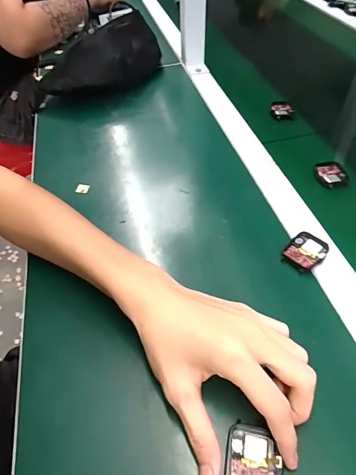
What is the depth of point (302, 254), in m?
0.359
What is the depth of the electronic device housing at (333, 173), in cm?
45.4
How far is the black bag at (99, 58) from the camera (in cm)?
65.1
